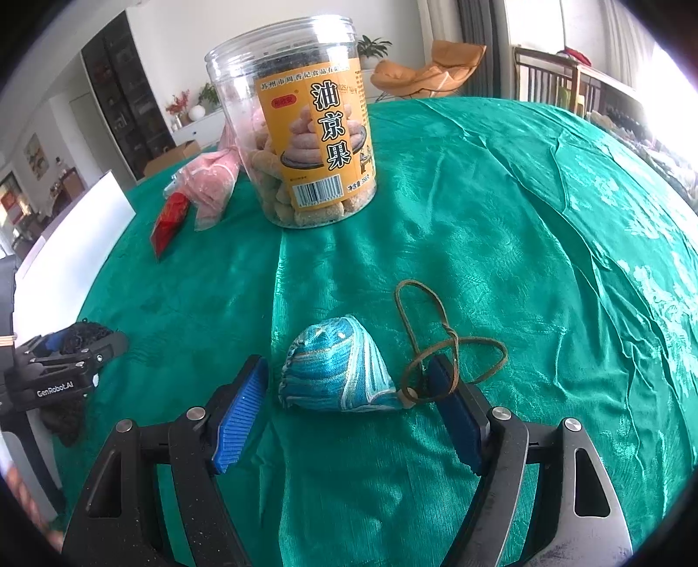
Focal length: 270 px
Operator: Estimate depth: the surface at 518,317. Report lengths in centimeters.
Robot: 12.2 centimeters
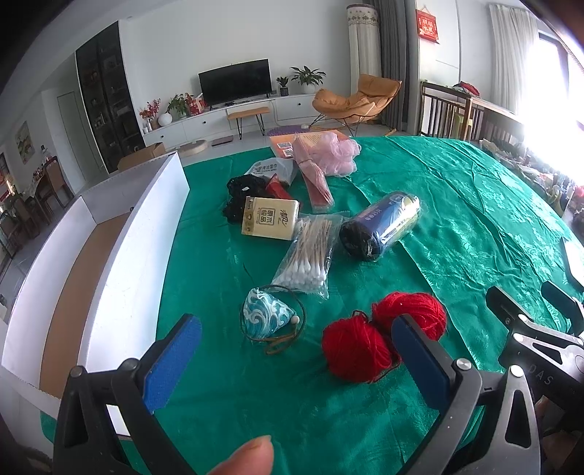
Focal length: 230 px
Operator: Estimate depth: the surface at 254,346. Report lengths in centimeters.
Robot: 20.7 centimeters
